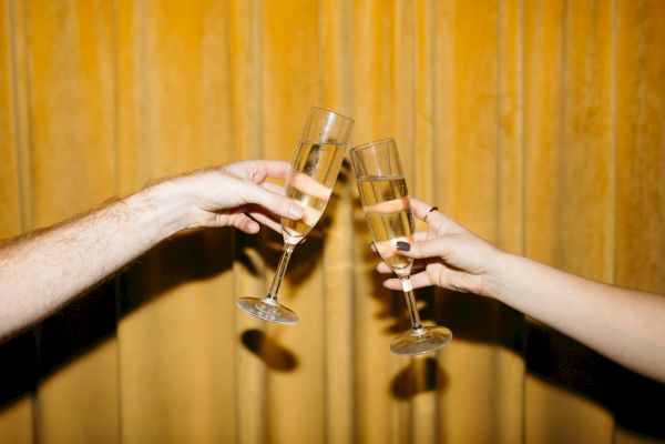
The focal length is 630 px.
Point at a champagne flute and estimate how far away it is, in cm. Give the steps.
Location: (310, 195)
Edges: (266, 320), (335, 113)
Size in the image = sqrt((335 - 266)^2 + (320 - 113)^2) = 218 px
Physical size ≈ 21.0 cm
Distance = focal length * physical size / size in the image = 630 * 21.0 / 218 = 60.7 cm
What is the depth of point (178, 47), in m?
0.759
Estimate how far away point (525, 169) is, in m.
0.837
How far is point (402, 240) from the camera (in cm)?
60.1
